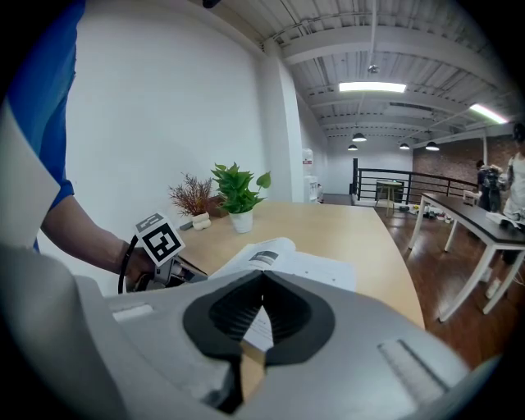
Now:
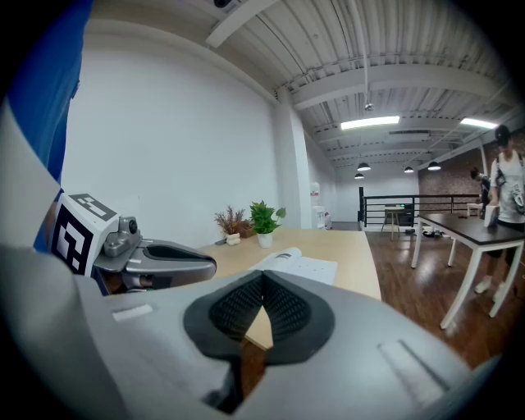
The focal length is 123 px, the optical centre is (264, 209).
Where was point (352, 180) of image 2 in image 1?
[345, 151]
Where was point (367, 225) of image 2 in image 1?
[360, 198]
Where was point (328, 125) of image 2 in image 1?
[323, 88]
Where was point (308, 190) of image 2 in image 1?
[299, 158]
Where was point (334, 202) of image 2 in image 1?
[325, 172]
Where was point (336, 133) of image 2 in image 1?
[332, 97]
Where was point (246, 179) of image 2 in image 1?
[220, 141]
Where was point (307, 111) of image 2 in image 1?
[299, 68]
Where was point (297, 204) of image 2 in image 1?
[287, 173]
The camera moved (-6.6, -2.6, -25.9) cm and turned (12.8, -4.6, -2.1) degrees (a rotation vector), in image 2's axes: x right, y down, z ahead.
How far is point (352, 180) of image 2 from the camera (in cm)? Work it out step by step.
Same point in image 1: (345, 151)
Lens distortion: too large to triangulate
Estimated depth ≈ 491.8 cm
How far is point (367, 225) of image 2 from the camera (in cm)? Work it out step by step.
Same point in image 1: (360, 198)
Lens distortion: too large to triangulate
Estimated depth ≈ 310.8 cm
